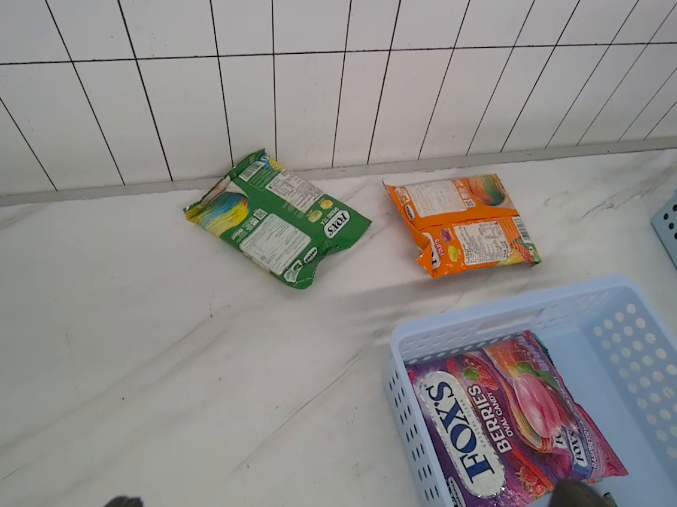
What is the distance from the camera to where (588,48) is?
518 millimetres

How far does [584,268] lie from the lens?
50.9 cm

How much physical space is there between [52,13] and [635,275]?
674 mm

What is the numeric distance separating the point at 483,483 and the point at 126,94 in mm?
476

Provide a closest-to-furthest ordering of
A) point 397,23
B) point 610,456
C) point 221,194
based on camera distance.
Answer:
1. point 610,456
2. point 397,23
3. point 221,194

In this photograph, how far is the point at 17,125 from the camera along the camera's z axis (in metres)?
0.42

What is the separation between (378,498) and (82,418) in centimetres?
26.4

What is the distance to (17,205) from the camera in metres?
0.46

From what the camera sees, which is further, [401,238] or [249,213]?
[401,238]

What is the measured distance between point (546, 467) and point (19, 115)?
57.8cm

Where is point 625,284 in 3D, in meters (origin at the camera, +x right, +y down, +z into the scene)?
(0.270, 0.028, 0.389)

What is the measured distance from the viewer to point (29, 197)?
1.529ft

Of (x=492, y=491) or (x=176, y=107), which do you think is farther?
(x=176, y=107)

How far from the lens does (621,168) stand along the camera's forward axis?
618mm

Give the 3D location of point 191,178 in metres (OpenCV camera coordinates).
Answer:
(-0.186, -0.088, 0.512)

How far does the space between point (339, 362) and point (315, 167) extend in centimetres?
26.4

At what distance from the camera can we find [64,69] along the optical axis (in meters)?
0.39

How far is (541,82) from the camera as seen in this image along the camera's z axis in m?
0.54

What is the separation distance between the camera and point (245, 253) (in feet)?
1.42

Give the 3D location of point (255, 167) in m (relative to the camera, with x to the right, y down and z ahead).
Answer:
(-0.101, -0.098, 0.495)

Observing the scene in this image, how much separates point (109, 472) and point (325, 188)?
36.5 centimetres

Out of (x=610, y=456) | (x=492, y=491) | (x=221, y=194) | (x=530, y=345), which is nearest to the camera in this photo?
(x=492, y=491)
